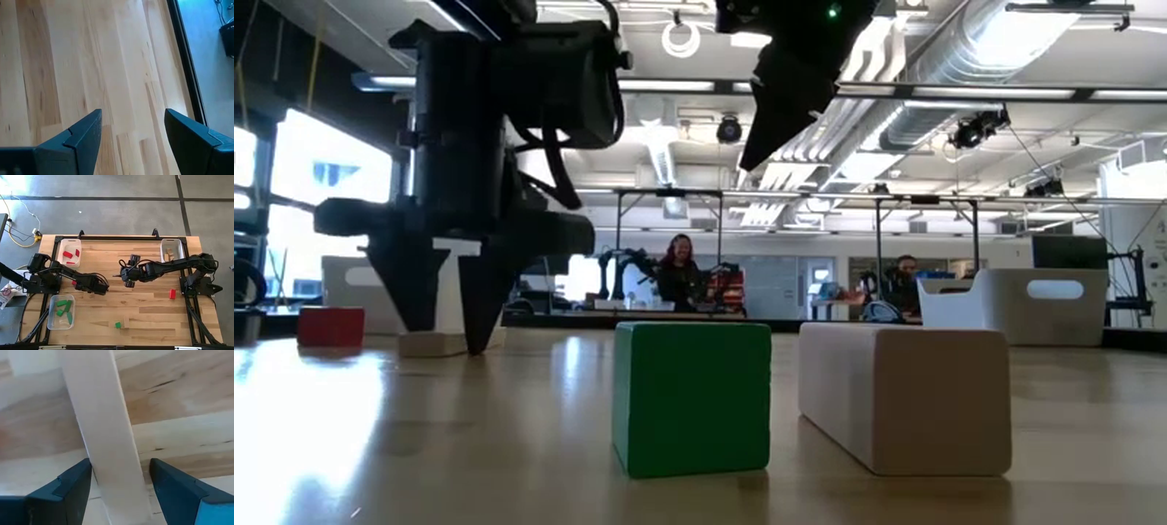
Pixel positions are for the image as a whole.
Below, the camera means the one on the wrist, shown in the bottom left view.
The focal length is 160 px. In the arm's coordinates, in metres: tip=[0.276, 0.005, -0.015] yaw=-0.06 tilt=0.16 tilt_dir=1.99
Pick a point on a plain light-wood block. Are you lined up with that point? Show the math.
Plain light-wood block: at (108, 433)
Spot straight below the gripper: (124, 466)
Error right in the picture ≈ -0.010 m
Error up in the picture ≈ 0.025 m
Picture right, in the arm's axes = (cos(yaw), sin(yaw)) = (cos(-0.06), sin(-0.06)) = (0.998, -0.060)
Picture up, in the arm's axes = (-sin(yaw), cos(yaw)) = (0.060, 0.998)
Move = error right × picture right + error up × picture up = -0.010 × (0.998, -0.060) + 0.025 × (0.060, 0.998) = (-0.008, 0.026) m
Target = tip + move = (0.276, 0.005) + (-0.008, 0.026) = (0.268, 0.031) m
Distance to move = √((-0.008)² + 0.026²) = 0.027 m
Lined up (within 0.02 m)? 0.027 ≥ 0.02, so no
